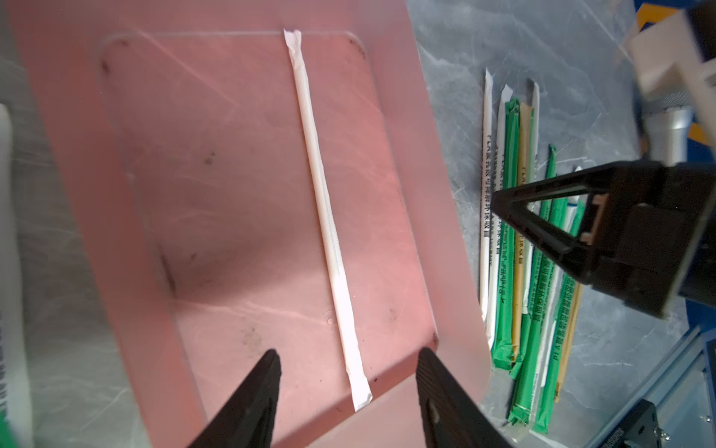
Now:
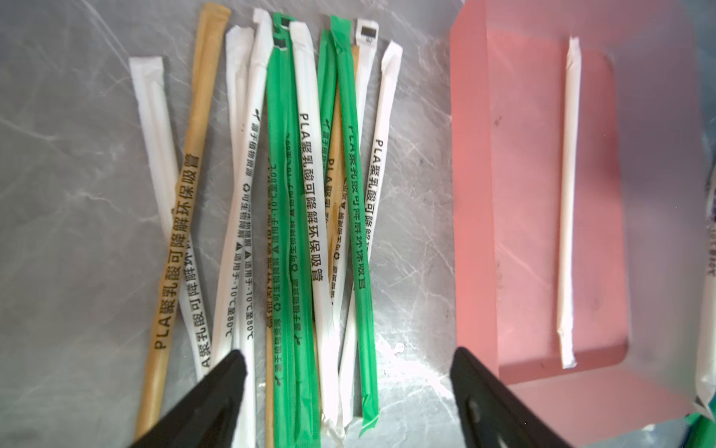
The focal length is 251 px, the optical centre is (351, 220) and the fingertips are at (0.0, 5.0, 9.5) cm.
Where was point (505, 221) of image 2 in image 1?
[251, 276]
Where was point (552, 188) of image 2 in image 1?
[309, 214]
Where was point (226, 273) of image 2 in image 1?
out of view
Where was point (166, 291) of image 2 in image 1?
out of view
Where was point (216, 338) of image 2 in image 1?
out of view
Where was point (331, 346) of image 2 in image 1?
out of view
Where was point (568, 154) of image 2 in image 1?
[315, 172]
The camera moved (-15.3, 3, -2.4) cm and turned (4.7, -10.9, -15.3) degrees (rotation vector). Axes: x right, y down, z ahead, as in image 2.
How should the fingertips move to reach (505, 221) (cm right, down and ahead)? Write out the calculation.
In image 1: (251, 276)
Lens distortion: small
Without the rotation = (251, 276) rotated by (-4.7, 10.9, 15.3) degrees = (288, 273)
Parallax in x = 288 - 505 = -217 px
Pixels from centre = 288 - 351 = -63 px
Depth = (focal length · move right - pixels from centre · move ahead) / parallax = (251 · (-15.3) - (-63) · (-2.4)) / (-217) = (-3840.3 - 151.2) / (-217) = -3991.5 / (-217) = 18.4 cm
Right of the camera = (x - centre x) · depth / focal length = (505 - 351) · 18.4 / 251 = 11.3 cm
Down from the camera = (y - centre y) · depth / focal length = (221 - 220) · 18.4 / 251 = 0.1 cm
Offset = (right, down, depth) - fingertips = (11.3, 0.1, 18.4) - (0.0, 5.0, 9.5) = (11.3, -4.9, 8.9) cm
Is that point where the fingertips would close? no
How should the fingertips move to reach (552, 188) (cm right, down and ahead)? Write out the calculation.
In image 1: (309, 214)
Lens distortion: small
Without the rotation = (309, 214) rotated by (-4.7, 10.9, 15.3) degrees = (357, 230)
Parallax in x = 357 - 552 = -195 px
Pixels from centre = 357 - 351 = 6 px
Depth = (focal length · move right - pixels from centre · move ahead) / parallax = (251 · (-15.3) - 6 · (-2.4)) / (-195) = (-3840.3 - (-14.4)) / (-195) = -3825.9 / (-195) = 19.6 cm
Right of the camera = (x - centre x) · depth / focal length = (552 - 351) · 19.6 / 251 = 15.7 cm
Down from the camera = (y - centre y) · depth / focal length = (188 - 220) · 19.6 / 251 = -2.5 cm
Offset = (right, down, depth) - fingertips = (15.7, -2.5, 19.6) - (0.0, 5.0, 9.5) = (15.7, -7.5, 10.1) cm
Is that point where the fingertips would close? no
